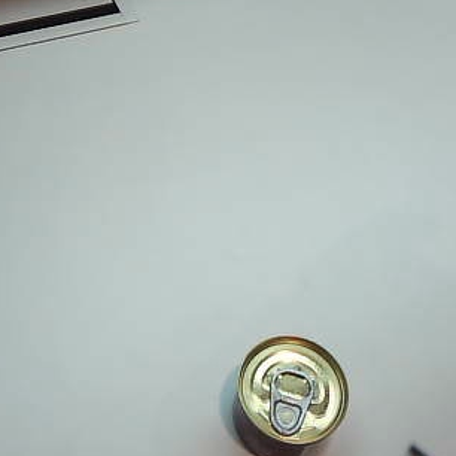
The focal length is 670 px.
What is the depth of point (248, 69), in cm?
52.4
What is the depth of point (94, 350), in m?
0.375
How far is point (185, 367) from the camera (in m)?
0.372
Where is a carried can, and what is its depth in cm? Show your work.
Pixel: (291, 403)
Edges: (238, 376), (337, 425)
Apparent size = sqrt((337 - 238)^2 + (425 - 376)^2) = 110 px
Real size ≈ 5.2 cm
Distance from the camera = focal length * real size / apparent size = 670 * 5.2 / 110 = 31.7 cm
